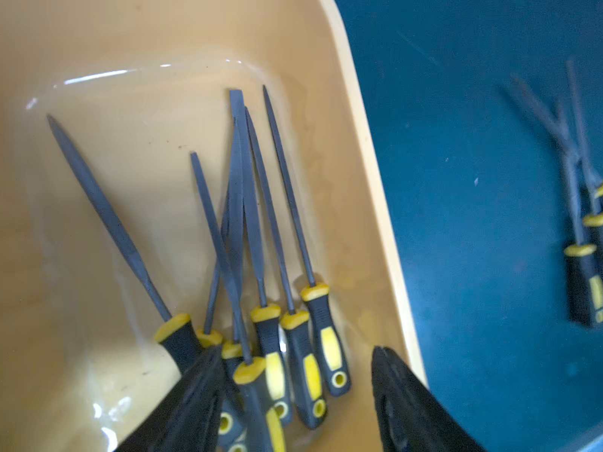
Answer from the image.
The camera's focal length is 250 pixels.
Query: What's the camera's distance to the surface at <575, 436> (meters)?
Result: 0.204 m
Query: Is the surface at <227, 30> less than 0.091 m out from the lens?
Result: no
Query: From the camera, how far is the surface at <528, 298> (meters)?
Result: 0.195 m
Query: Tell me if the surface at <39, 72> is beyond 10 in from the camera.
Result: no
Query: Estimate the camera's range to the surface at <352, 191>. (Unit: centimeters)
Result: 10.7 cm
